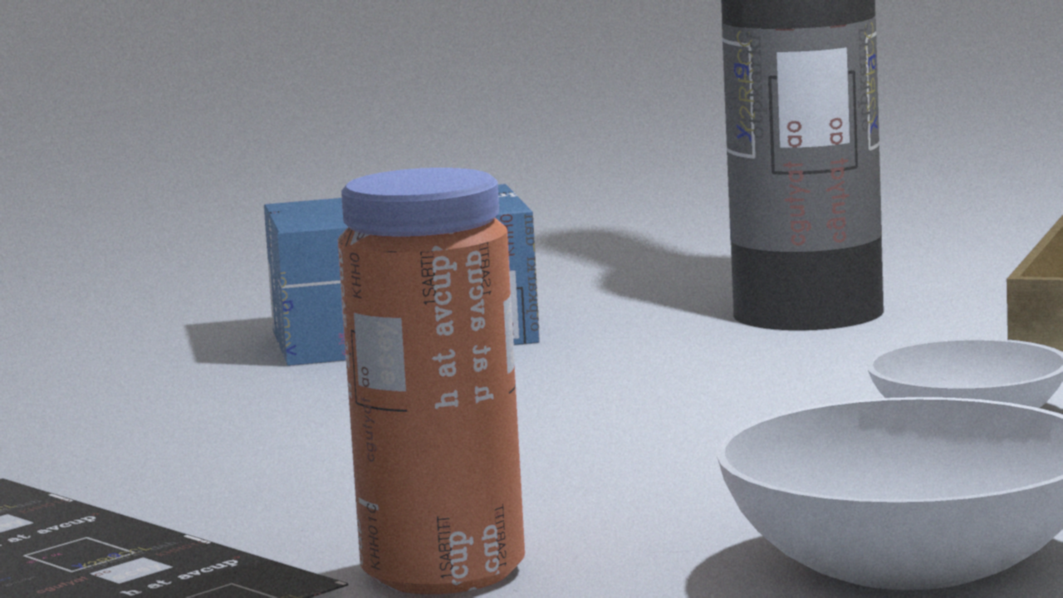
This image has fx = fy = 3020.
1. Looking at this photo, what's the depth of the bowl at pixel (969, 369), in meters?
1.34 meters
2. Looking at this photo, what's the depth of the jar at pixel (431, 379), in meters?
1.09 meters
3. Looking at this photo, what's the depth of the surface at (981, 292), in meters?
1.55 meters
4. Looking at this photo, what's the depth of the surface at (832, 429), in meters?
1.17 meters
